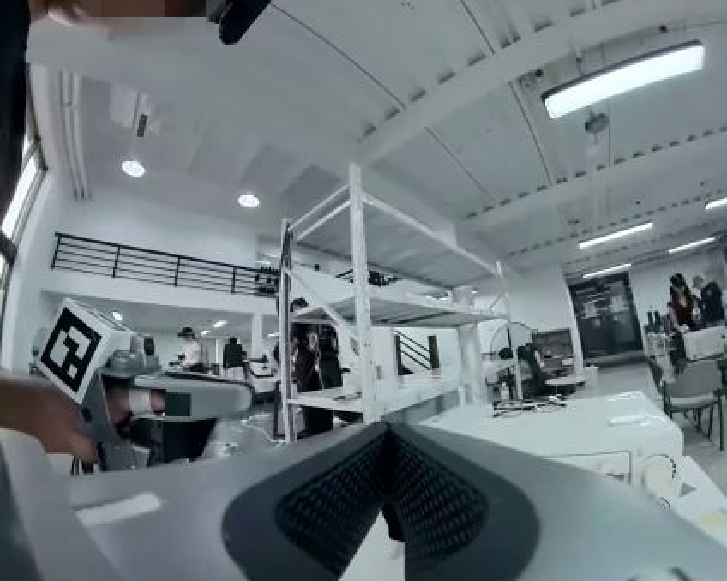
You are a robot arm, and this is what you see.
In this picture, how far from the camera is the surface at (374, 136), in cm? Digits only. 189.0
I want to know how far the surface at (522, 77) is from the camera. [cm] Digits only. 130.8
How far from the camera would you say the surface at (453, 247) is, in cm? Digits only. 161.9
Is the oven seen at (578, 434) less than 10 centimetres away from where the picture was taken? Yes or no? No
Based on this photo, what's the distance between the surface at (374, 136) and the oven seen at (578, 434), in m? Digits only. 2.184
